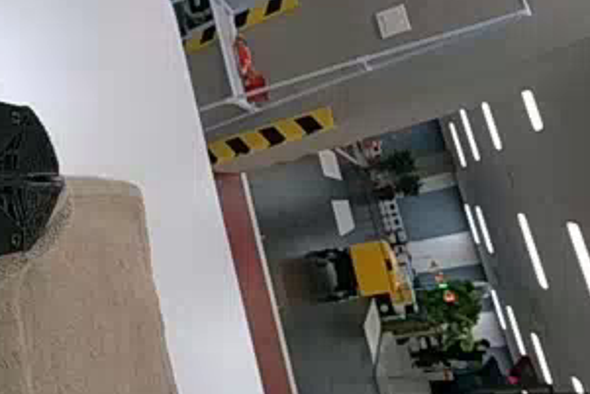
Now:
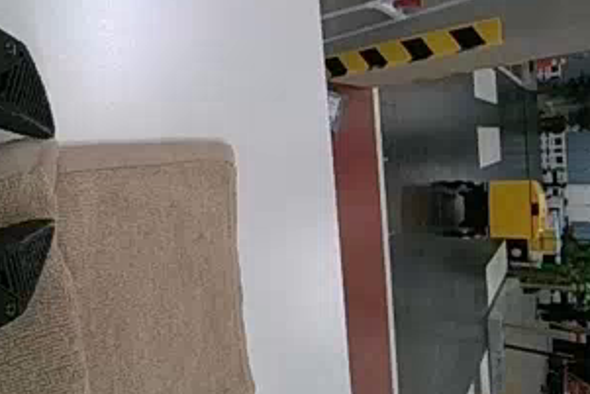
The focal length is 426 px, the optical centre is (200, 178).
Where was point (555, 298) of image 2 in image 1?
[422, 344]
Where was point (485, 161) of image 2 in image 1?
[343, 230]
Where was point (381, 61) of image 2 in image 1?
[244, 149]
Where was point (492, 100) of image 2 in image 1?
[338, 177]
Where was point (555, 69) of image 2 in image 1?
[377, 149]
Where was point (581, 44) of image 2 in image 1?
[388, 125]
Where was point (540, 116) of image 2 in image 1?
[375, 187]
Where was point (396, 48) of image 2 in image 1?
[255, 136]
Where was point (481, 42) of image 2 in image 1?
[319, 127]
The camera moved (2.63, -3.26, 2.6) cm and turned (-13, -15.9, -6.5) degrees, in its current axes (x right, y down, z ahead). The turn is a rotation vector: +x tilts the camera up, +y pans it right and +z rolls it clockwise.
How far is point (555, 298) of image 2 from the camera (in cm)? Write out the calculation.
Same point in image 1: (422, 344)
Lens distortion: small
Without the rotation = (422, 344) rotated by (13, 15.9, 6.5) degrees = (558, 295)
Shift in x = 558 − 555 = 3 px, too small to triangulate
Depth ≈ 765.3 cm
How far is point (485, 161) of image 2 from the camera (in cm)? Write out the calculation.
Same point in image 1: (343, 230)
Lens distortion: small
Without the rotation = (343, 230) rotated by (13, 15.9, 6.5) degrees = (488, 159)
Shift in x = 488 − 485 = 3 px, too small to triangulate
Depth ≈ 590.4 cm
